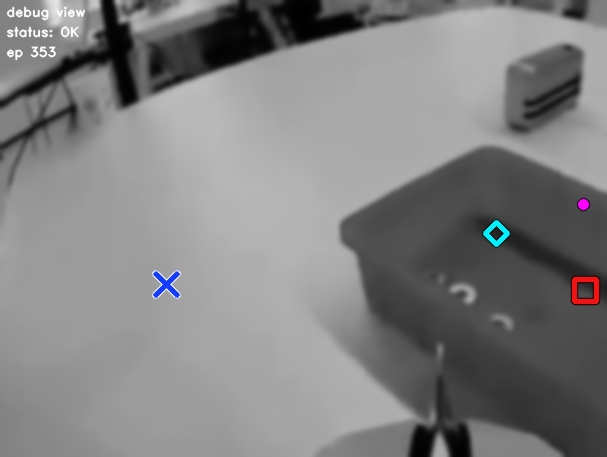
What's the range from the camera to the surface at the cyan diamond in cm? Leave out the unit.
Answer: 25.3
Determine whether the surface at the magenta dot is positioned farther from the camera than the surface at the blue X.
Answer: No.
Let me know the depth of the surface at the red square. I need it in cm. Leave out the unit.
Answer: 20.0
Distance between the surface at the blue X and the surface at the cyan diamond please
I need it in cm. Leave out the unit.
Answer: 22.3
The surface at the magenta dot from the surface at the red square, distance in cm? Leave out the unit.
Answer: 4.9
